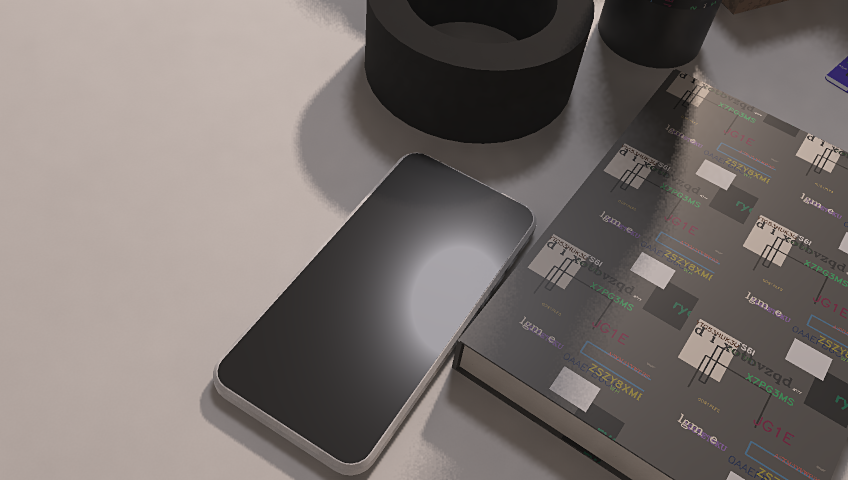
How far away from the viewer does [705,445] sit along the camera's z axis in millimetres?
298

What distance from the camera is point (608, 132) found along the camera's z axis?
42.3 centimetres

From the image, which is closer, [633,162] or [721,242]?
[721,242]

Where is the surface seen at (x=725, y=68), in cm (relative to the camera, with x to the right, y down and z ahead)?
(16.9, -9.6, 46.2)

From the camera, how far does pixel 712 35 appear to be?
1.570 feet

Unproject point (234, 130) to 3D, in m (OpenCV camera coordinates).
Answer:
(-0.093, -0.054, 0.403)

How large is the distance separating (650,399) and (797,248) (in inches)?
4.25

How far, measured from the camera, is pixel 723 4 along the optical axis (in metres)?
0.50

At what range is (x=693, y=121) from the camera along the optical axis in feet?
1.31

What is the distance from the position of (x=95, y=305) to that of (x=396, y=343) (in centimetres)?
12.5

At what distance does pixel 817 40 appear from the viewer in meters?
0.48

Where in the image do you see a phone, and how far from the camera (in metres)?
(375, 312), 0.338 metres

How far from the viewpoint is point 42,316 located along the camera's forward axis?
0.33 metres

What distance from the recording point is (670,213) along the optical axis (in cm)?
36.3

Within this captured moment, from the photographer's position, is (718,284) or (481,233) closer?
(718,284)

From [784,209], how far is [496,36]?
183mm

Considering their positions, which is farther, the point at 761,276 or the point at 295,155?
the point at 295,155

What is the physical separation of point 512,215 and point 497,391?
0.281 ft
